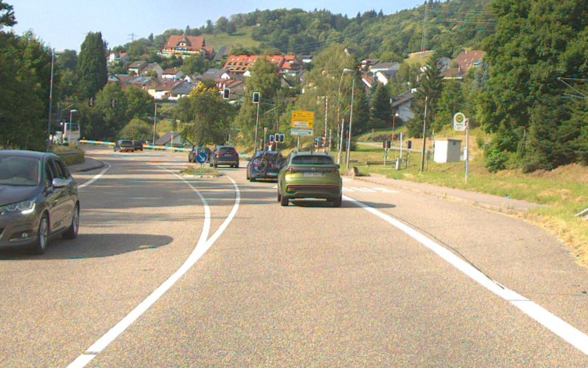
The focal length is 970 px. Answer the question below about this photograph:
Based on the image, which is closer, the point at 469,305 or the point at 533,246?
the point at 469,305

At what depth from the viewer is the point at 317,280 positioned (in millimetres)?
11726

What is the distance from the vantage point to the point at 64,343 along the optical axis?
8014mm

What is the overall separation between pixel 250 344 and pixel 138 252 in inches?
290

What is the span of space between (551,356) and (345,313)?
2579 mm

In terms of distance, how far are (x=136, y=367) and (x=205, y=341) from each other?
960mm

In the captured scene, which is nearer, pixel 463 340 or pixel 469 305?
pixel 463 340

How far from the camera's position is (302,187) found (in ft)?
85.8

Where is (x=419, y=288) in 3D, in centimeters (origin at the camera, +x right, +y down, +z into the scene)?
(145, 115, 1109)

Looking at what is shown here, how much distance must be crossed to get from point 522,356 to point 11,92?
51.0 meters

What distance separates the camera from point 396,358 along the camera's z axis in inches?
290

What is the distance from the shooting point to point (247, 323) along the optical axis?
892 centimetres

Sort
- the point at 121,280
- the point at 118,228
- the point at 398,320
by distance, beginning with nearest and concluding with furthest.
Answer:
the point at 398,320
the point at 121,280
the point at 118,228

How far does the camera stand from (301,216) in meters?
23.2

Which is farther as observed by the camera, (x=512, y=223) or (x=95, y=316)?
(x=512, y=223)

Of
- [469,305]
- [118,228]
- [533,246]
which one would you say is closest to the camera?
[469,305]

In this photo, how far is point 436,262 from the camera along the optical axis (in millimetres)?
13922

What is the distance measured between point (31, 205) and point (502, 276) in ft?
23.9

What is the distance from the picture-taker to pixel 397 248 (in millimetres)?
15752

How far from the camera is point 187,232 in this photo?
727 inches

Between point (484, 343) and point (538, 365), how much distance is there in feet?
3.00

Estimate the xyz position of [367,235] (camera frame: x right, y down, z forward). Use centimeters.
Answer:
(138, 92, 1814)

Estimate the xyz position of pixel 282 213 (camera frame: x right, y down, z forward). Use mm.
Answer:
(-282, 688, 24230)
